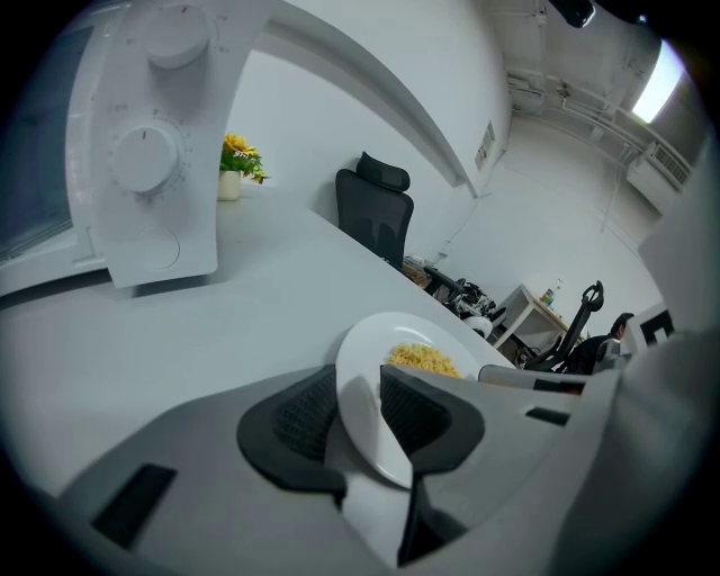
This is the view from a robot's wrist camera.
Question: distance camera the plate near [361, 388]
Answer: 11 cm

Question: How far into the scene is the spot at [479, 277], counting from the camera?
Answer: 219 cm

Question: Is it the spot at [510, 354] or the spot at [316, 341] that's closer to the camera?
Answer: The spot at [316, 341]

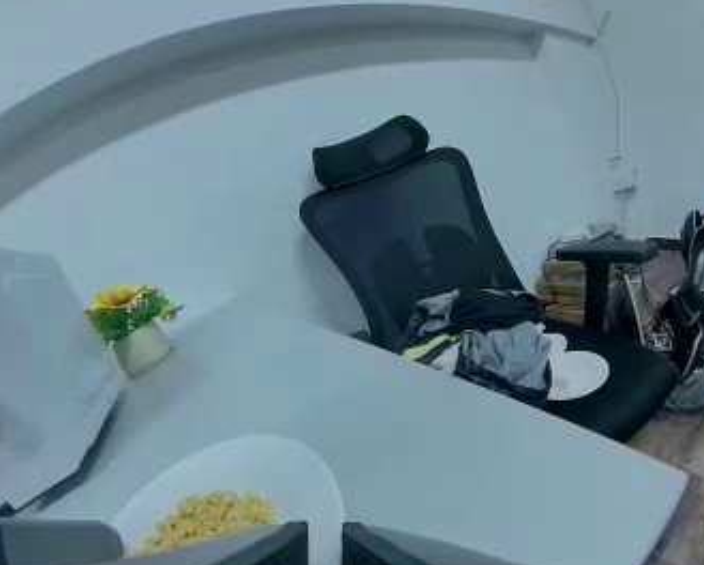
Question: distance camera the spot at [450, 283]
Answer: 86 cm

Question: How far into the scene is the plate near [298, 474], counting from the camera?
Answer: 12 cm

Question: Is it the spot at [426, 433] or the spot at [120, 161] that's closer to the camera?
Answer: The spot at [426, 433]

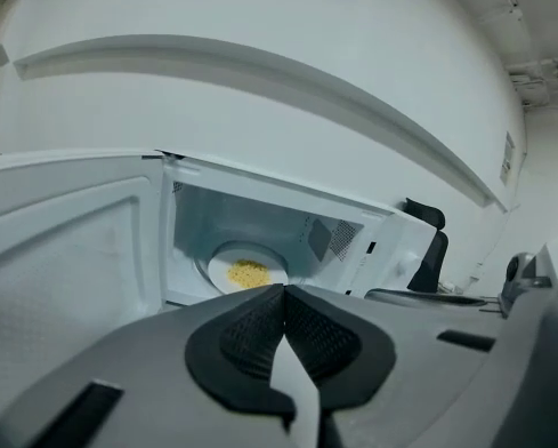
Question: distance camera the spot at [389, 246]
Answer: 24 cm

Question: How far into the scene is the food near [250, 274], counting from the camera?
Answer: 32 cm

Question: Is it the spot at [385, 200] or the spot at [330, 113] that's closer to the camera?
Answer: The spot at [330, 113]

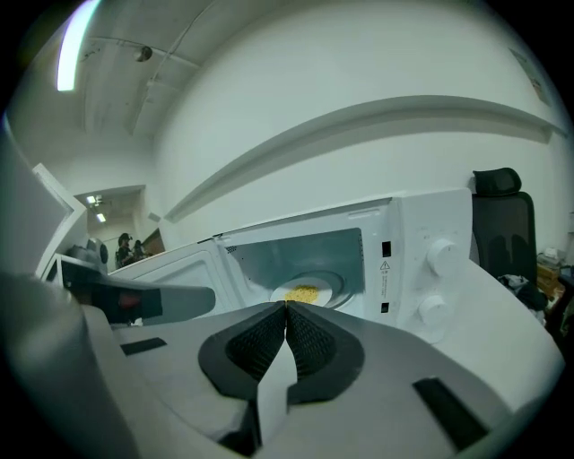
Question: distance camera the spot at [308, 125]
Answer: 64 cm

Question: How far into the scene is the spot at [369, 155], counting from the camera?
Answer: 64 cm

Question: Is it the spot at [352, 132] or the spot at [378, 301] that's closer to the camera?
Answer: The spot at [378, 301]

